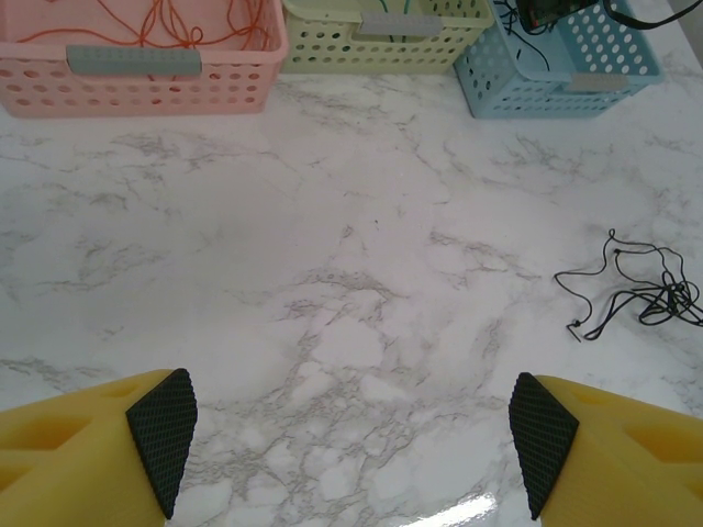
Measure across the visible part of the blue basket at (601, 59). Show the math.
Physical size ~ 22.2 cm
Opposite edges: (458, 60), (656, 60)
Size in pixels = 656 - 458 = 198 px
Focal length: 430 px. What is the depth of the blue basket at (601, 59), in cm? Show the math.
Depth = focal length * physical size / size in pixels = 430 * 22.2 / 198 = 48.2 cm
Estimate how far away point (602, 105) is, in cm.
50.3
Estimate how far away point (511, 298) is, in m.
0.41
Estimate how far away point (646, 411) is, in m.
0.07
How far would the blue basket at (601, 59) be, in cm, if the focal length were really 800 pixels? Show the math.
Depth = focal length * physical size / size in pixels = 800 * 22.2 / 198 = 89.7 cm
